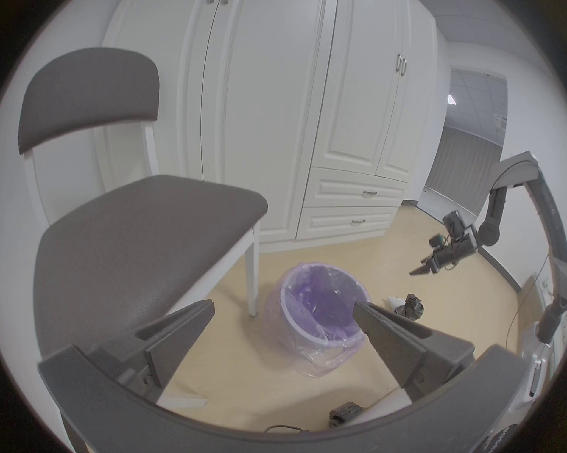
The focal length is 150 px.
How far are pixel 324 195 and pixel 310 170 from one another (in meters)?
0.15

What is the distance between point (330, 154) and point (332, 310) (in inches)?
22.49

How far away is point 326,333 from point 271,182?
0.51 meters

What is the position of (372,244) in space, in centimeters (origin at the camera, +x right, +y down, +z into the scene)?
(60.8, 12.2, 96.8)

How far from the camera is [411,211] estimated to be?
1.74m

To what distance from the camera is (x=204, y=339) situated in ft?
1.28

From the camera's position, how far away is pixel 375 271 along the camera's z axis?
2.486 ft

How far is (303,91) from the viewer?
41.2cm

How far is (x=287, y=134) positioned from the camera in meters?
0.49

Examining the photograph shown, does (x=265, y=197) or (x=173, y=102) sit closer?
(x=173, y=102)

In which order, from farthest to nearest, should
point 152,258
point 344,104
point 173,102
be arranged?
point 344,104, point 173,102, point 152,258

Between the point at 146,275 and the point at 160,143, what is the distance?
0.48 meters

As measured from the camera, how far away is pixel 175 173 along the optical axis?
1.420 feet

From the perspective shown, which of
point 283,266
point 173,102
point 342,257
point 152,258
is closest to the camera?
point 152,258

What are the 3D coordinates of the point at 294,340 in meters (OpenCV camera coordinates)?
(0.023, 0.225, 0.262)

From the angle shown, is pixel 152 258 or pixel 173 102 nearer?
pixel 152 258

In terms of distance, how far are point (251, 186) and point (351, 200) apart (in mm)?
509

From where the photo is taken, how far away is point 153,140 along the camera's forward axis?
0.32 meters

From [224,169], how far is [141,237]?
406 mm

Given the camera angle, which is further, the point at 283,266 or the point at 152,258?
the point at 283,266

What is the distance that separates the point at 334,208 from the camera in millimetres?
745

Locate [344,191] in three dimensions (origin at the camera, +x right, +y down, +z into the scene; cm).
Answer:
(29.1, -17.1, 70.3)

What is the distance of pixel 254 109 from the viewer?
407 mm
